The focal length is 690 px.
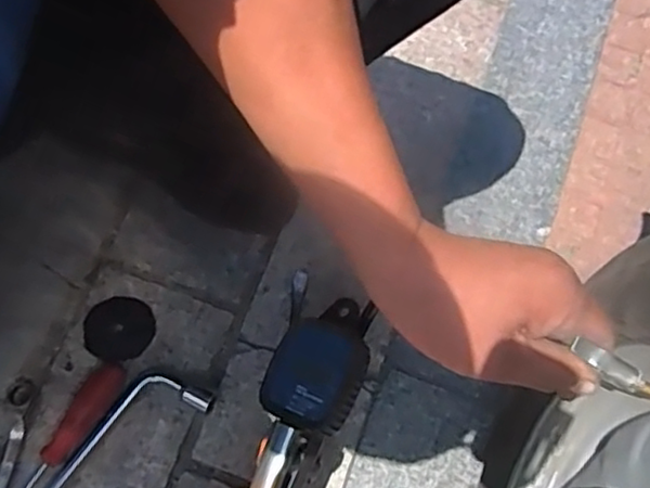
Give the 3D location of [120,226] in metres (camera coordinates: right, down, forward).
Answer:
(-0.214, -0.019, 0.725)

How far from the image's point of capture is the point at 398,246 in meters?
0.35

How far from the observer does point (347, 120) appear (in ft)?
1.11

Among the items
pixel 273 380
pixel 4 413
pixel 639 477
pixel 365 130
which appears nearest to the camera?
pixel 365 130

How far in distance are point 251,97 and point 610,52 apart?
0.62 metres

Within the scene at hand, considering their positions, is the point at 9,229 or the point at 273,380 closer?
the point at 273,380

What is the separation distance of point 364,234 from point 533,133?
493 mm

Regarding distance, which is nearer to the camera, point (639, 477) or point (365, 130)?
point (365, 130)

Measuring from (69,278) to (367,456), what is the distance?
347 mm

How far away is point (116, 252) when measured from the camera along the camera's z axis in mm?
714

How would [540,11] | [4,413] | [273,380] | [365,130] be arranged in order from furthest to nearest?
[540,11], [4,413], [273,380], [365,130]

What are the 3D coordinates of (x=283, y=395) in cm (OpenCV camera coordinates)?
(-3.4, 12.5, 57.1)

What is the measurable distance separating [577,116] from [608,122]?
3.4 centimetres

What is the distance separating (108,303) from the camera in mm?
696

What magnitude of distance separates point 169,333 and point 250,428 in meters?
0.12

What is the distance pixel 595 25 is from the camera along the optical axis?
82.4 centimetres

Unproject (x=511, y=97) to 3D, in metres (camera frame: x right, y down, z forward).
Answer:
(0.216, -0.170, 0.798)

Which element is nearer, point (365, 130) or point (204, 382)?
point (365, 130)

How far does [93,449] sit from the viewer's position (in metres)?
0.66

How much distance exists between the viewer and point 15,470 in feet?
2.10

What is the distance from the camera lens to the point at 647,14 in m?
0.83

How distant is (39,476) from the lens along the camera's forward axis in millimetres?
643
